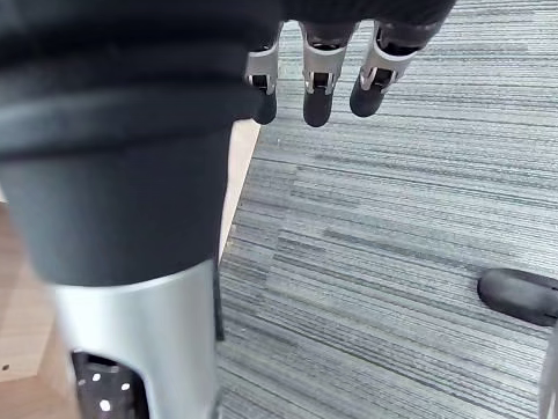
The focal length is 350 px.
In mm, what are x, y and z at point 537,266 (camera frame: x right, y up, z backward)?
(366, -81, -503)

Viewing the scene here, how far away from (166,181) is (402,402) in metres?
0.61

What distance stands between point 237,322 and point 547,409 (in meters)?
0.57

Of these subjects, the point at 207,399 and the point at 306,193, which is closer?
the point at 207,399

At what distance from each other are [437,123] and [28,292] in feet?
2.78

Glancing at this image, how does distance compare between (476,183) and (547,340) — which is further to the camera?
(476,183)

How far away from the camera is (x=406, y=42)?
122 millimetres

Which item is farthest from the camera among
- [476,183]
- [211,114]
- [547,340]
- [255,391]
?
[255,391]

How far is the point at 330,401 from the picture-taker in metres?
0.58

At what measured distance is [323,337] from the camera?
613 millimetres

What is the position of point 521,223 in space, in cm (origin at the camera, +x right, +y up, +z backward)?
(35.6, -2.1, -52.3)

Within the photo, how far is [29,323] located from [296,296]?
22.05 inches

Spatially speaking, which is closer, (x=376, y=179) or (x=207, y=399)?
(x=207, y=399)

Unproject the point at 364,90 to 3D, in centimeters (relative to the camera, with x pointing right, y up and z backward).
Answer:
(4.0, 5.6, -16.6)

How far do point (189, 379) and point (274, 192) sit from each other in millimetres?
659

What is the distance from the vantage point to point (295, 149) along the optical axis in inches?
28.31

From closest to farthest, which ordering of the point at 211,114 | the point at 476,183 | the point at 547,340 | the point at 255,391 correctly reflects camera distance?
the point at 211,114, the point at 547,340, the point at 476,183, the point at 255,391

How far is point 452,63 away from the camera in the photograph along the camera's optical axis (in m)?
0.62

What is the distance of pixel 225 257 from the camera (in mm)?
737

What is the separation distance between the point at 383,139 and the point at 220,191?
62.3 centimetres

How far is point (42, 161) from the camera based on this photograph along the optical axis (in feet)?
0.16

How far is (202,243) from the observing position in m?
0.06

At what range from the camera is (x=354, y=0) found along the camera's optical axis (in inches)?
2.89
